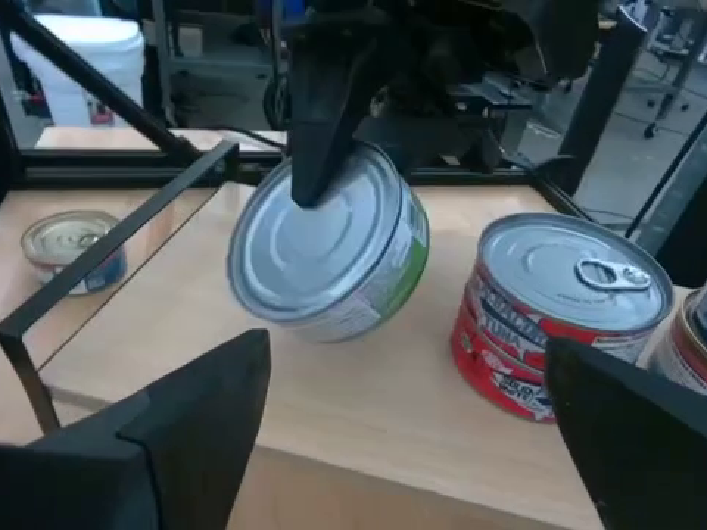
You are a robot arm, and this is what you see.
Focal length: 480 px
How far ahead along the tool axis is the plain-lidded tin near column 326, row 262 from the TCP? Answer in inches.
Approximately 3.0 inches
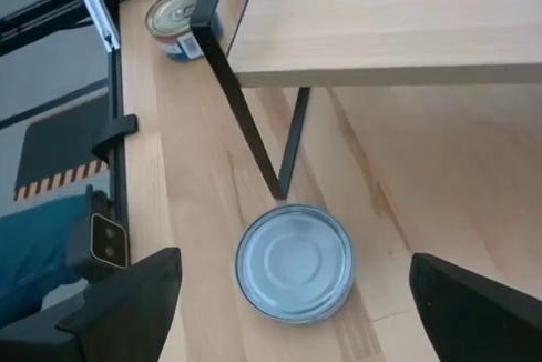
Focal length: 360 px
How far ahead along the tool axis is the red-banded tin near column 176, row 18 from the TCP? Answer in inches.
Approximately 14.2 inches
